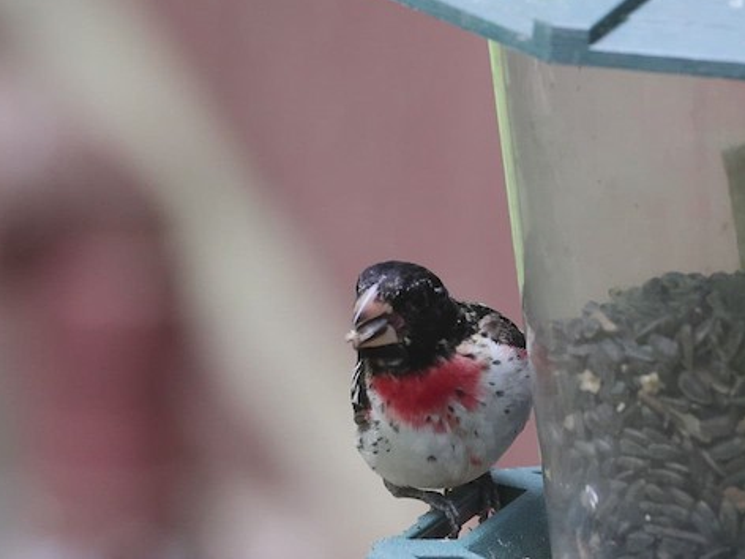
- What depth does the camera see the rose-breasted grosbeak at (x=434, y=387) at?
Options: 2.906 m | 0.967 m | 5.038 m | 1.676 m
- 0.967 m
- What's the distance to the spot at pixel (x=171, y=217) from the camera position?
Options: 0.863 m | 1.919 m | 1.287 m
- 1.287 m
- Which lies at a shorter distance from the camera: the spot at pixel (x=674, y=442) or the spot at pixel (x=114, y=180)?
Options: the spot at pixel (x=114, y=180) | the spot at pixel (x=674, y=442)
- the spot at pixel (x=674, y=442)
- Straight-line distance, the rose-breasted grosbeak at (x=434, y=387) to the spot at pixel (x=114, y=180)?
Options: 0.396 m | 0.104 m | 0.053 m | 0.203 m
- 0.396 m
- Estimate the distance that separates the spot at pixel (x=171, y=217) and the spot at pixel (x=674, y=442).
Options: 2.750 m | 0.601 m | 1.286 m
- 0.601 m
